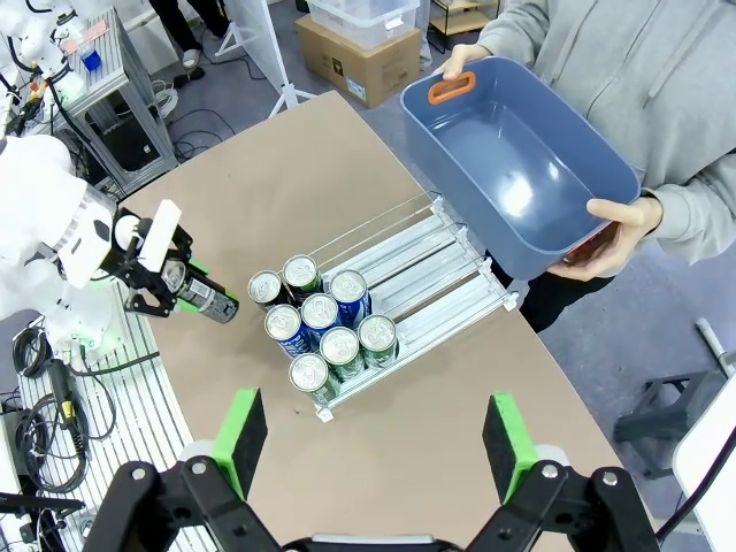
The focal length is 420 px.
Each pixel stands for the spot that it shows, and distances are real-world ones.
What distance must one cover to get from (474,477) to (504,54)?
2.189 ft

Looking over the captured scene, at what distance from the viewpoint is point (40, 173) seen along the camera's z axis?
0.33 m

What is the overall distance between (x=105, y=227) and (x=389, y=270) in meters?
0.47

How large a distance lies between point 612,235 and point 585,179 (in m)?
0.10

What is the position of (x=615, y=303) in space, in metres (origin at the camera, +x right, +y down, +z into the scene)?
(1.095, 0.070, 1.594)

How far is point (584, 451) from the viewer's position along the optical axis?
0.58 meters

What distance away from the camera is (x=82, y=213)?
37.2 centimetres

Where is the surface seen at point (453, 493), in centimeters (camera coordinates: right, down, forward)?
(13.5, 32.1, 57.8)

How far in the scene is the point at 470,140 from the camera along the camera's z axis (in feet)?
1.95

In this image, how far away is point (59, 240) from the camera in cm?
36.5

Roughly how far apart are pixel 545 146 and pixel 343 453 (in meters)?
0.57

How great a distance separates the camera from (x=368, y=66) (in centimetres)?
177.8

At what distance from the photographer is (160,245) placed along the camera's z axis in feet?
1.29

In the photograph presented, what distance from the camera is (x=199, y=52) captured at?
236.4 centimetres

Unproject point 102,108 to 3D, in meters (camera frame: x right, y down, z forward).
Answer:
(-1.476, -0.997, 1.826)

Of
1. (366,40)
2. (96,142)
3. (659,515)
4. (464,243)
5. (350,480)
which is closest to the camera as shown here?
(350,480)

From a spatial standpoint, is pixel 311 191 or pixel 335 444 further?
pixel 311 191

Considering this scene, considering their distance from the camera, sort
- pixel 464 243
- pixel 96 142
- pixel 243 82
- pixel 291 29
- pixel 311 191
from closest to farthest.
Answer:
pixel 464 243 → pixel 311 191 → pixel 96 142 → pixel 243 82 → pixel 291 29

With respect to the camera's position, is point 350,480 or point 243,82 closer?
point 350,480

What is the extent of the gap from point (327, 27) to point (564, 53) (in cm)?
175.6

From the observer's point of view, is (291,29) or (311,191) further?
(291,29)

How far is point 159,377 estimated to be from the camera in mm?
811

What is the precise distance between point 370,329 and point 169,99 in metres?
2.45
